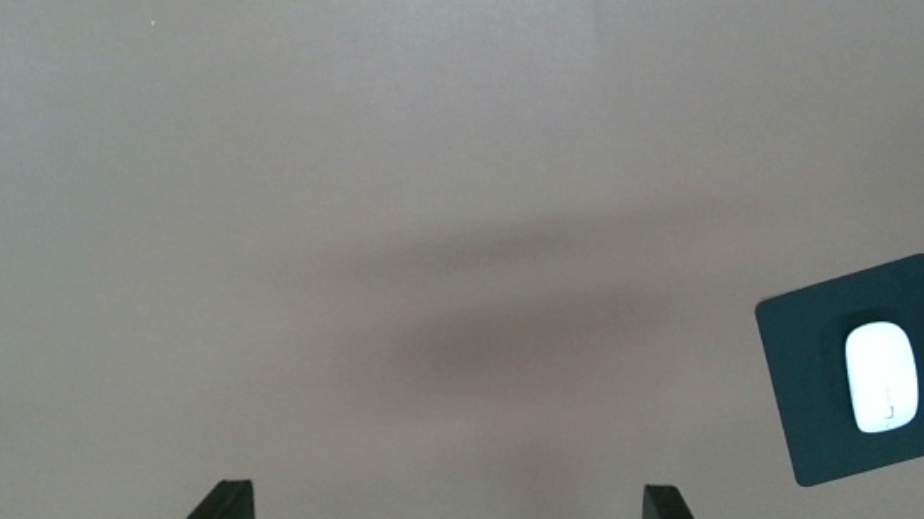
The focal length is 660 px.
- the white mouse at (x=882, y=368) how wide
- 5.9 cm
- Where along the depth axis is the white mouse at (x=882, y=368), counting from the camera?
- 59.6 cm
